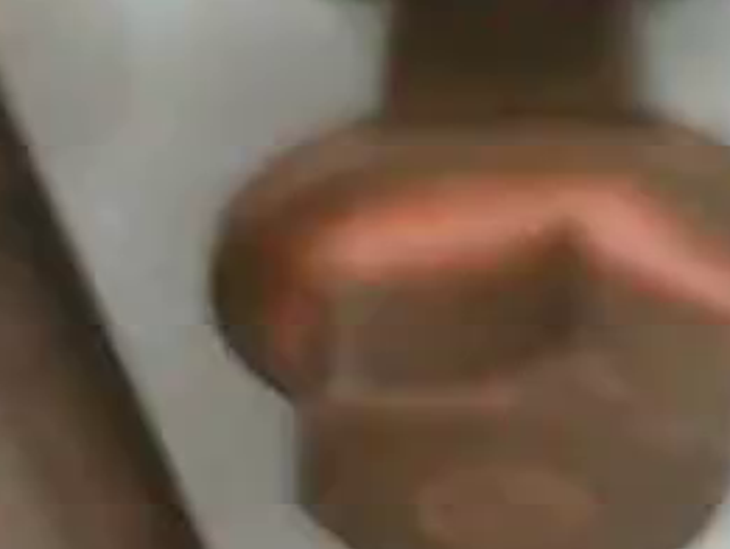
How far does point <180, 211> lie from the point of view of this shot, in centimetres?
Approximately 14.0 centimetres.

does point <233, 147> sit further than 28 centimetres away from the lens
no

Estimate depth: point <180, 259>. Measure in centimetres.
Point <180, 259> sits about 14.2 centimetres away.

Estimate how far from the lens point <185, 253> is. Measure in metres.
Around 0.141 metres.

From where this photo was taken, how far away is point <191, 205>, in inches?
Approximately 5.5 inches.

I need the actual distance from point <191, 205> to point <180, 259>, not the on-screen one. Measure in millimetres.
Somewhere around 7 millimetres.

